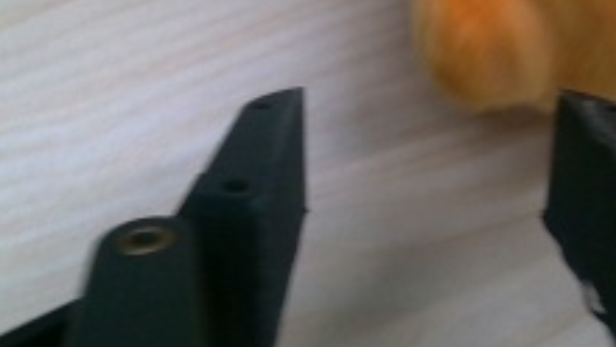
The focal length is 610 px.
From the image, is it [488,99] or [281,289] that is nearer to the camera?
[281,289]

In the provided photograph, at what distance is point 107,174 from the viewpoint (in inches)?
5.73

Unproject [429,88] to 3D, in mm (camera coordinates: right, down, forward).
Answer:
(31, -22, 152)

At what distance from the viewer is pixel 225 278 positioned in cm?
7.9

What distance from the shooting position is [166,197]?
143 mm

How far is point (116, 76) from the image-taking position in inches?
6.06

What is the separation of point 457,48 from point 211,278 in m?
0.053

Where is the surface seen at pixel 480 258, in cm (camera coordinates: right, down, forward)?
(3.9, 1.9, 13.7)

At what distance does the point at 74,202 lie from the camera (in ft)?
0.470

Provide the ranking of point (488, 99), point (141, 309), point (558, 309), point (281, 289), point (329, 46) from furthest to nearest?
point (329, 46), point (558, 309), point (488, 99), point (281, 289), point (141, 309)

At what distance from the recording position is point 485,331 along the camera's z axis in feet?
0.433

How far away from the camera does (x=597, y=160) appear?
8.1 cm

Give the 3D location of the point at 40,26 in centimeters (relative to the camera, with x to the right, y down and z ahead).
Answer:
(-6.7, -3.8, 15.9)

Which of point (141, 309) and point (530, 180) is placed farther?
point (530, 180)

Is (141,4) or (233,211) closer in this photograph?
(233,211)

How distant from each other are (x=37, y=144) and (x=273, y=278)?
0.090 m

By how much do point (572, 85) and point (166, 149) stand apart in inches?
3.61

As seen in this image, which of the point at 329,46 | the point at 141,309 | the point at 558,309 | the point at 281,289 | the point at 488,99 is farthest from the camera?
the point at 329,46

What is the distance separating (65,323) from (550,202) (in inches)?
2.86

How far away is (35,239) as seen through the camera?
141 millimetres

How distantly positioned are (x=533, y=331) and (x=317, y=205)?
2.16 inches

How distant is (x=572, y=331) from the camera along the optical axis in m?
0.131

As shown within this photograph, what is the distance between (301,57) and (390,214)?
4.7 cm
